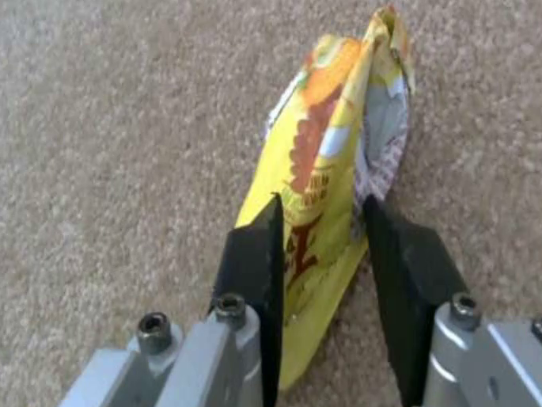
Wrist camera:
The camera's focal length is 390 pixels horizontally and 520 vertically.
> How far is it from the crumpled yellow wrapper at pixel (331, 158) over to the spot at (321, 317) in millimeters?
Best guess: 39 millimetres.
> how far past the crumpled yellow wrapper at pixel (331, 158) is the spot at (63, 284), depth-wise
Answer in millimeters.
Approximately 90 millimetres.
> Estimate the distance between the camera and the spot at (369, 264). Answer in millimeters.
That's 130 millimetres.
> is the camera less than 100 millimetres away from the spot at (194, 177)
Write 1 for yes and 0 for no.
0
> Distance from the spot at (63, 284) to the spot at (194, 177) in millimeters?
Approximately 84 millimetres.
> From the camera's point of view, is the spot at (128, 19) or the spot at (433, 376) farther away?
Looks like the spot at (128, 19).
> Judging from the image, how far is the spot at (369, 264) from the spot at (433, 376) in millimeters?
It's about 51 millimetres.
